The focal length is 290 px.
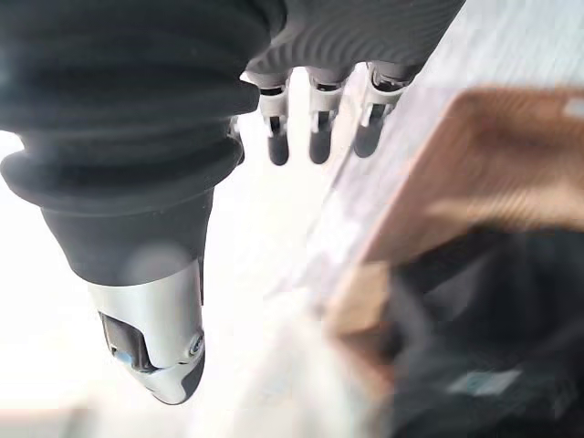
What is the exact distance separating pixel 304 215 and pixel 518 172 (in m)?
0.497

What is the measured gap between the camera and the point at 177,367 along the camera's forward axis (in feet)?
0.258

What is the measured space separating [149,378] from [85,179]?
5.6 cm

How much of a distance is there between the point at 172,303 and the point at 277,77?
0.099 m

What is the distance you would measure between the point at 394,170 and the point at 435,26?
0.634 metres

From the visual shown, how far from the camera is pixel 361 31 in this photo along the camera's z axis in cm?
8.5

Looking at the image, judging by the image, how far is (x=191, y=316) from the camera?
0.074 m

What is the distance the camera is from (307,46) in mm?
90

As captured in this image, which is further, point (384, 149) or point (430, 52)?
point (384, 149)

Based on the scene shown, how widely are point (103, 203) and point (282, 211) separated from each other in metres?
0.841

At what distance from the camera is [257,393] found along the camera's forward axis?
1.113 ft

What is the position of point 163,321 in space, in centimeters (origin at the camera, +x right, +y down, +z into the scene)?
(-2.7, 2.1, 6.8)

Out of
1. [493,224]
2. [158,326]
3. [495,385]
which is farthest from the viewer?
[493,224]

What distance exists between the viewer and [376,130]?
16.1cm

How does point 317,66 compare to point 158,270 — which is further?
point 317,66

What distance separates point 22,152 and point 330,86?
0.121 metres

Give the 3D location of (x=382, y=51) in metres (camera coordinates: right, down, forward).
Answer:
(0.034, -0.059, 0.095)

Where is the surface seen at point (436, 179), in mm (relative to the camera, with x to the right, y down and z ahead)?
(229, -79, 425)

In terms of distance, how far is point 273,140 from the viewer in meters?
0.165

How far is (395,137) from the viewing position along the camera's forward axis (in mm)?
708

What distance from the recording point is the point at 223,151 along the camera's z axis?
0.204 feet

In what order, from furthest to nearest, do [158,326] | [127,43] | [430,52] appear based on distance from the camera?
[430,52] → [158,326] → [127,43]
